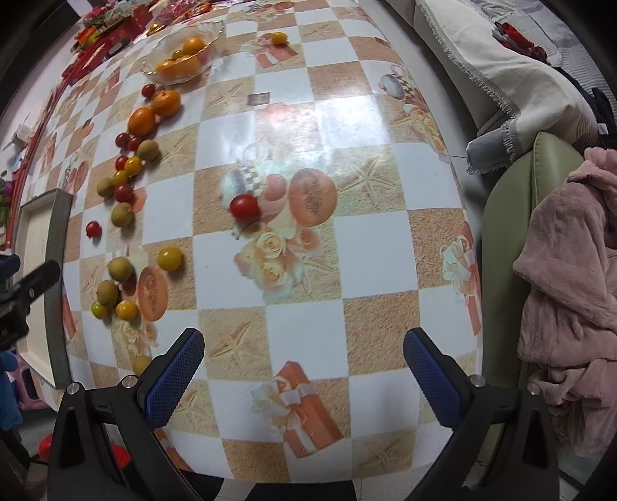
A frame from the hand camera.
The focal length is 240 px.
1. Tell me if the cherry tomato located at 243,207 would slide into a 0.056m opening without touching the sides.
Yep
